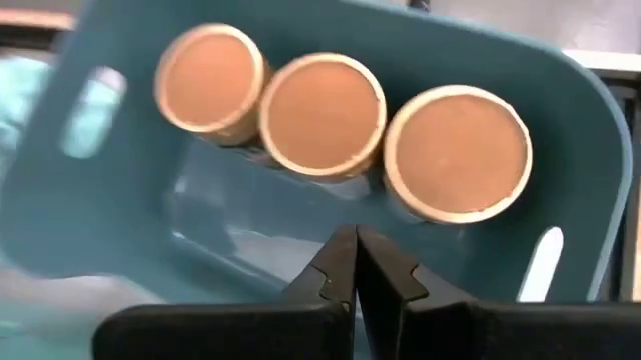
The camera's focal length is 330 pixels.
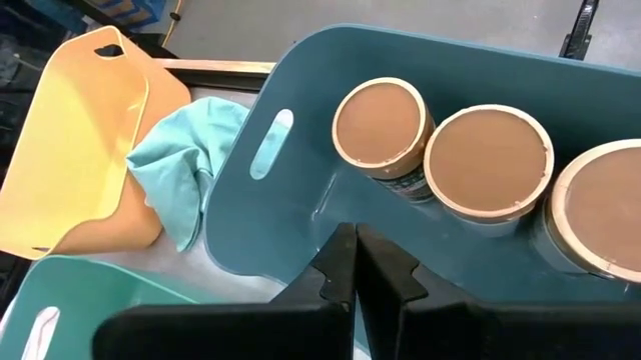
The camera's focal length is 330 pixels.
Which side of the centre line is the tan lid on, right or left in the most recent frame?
right
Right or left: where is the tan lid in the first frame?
right
